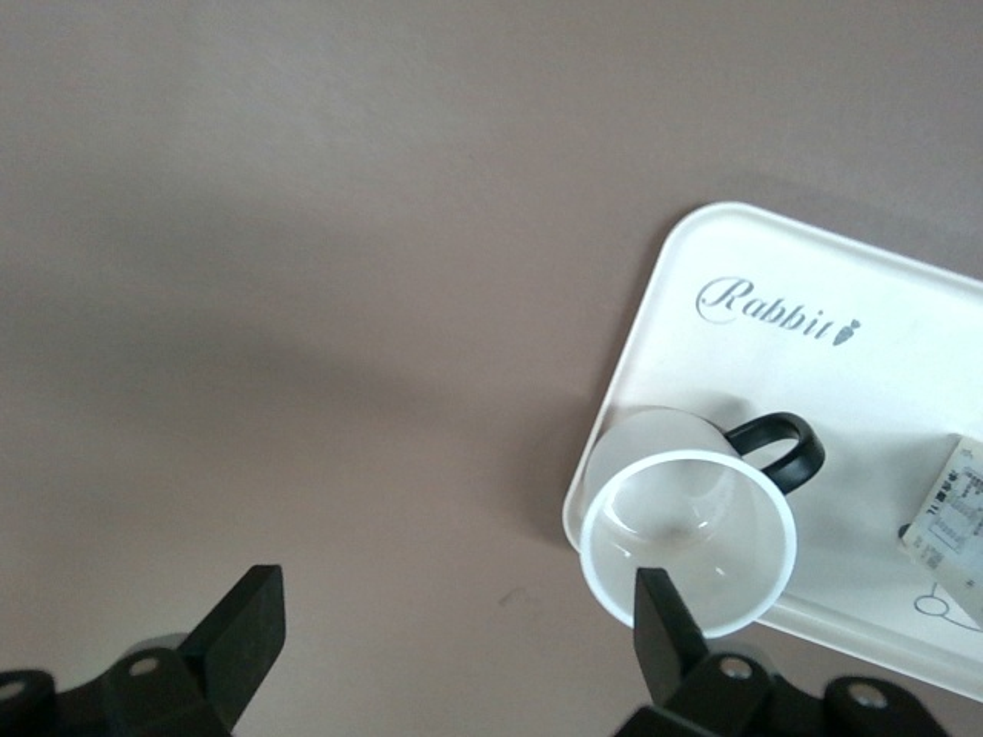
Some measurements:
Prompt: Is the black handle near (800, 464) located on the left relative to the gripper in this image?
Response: Nope.

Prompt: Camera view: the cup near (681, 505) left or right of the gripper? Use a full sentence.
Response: To line up with the cup near (681, 505), the gripper must shift right.

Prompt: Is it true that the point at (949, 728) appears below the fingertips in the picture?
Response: Yep.

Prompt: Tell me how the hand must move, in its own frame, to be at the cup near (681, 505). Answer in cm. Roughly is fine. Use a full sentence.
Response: Using the gripper's own axes, the move from the fingertips to the cup near (681, 505) is 12 cm right, 3 cm down and 19 cm forward.

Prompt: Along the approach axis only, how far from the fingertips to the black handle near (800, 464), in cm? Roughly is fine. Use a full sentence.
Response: Along the tool axis, the black handle near (800, 464) sits beyond the tool tip by 10 cm.

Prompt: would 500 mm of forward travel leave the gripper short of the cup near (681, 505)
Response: Nope.

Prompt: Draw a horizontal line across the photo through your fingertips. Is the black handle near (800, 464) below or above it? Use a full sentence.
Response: The black handle near (800, 464) appears above the fingertips in the photo.

